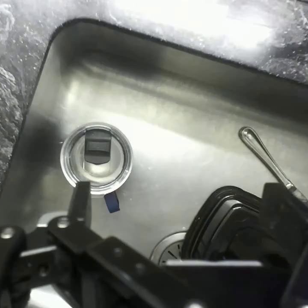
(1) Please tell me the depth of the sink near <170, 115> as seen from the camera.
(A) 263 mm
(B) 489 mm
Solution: (B)
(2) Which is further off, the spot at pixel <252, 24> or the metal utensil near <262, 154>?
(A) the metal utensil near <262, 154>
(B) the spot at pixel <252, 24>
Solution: (A)
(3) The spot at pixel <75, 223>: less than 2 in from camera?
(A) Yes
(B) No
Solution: (B)
